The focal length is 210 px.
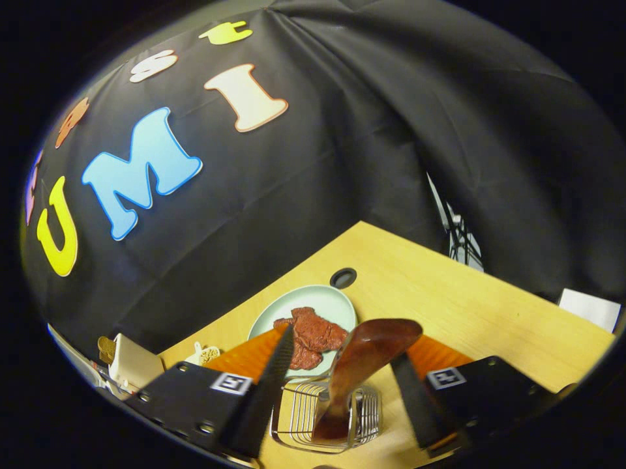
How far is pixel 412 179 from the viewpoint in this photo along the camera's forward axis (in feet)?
1.83

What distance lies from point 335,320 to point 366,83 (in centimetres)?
71.3

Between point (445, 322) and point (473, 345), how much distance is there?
6.0 centimetres

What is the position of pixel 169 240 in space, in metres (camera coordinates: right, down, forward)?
(-0.407, 0.015, 0.493)

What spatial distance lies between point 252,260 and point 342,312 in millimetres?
351

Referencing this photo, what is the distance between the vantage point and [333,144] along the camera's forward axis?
56.5 centimetres

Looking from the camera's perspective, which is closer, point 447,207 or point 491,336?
point 491,336

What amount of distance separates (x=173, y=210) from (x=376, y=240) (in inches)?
21.41

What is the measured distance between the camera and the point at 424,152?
49.3 cm

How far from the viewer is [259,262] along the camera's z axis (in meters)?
0.59

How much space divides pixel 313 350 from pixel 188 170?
22.04 inches

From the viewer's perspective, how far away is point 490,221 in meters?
0.42

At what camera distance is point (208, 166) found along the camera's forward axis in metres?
0.49

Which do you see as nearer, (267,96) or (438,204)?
(267,96)

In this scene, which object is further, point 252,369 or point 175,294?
point 175,294

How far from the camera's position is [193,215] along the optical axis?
1.661 feet

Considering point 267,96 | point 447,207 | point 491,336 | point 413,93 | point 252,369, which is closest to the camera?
point 252,369

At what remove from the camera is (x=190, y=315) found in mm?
546

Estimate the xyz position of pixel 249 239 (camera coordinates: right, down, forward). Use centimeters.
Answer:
(-17.8, 1.5, 56.8)

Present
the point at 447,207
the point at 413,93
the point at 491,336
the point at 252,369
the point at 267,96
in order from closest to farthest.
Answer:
the point at 252,369
the point at 491,336
the point at 413,93
the point at 267,96
the point at 447,207

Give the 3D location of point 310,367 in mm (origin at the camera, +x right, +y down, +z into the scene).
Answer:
(-10, 218, 247)

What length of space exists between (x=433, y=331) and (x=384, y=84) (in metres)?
0.68

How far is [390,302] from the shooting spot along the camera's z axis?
0.30 m
